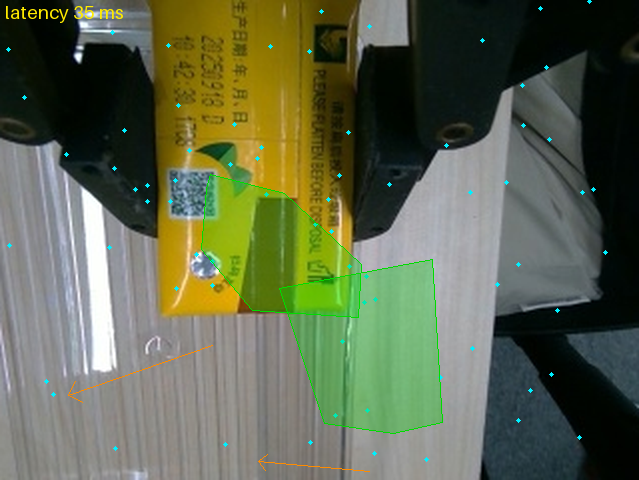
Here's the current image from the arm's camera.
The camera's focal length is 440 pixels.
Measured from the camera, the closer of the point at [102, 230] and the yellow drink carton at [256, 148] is the yellow drink carton at [256, 148].
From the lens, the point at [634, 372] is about 38.7 in away.
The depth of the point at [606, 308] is 17.3 in.
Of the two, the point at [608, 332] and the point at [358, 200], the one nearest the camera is the point at [358, 200].
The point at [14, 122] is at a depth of 2.4 in.
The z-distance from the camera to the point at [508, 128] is 8.0 in.
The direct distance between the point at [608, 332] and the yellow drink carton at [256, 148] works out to 43.7 in.
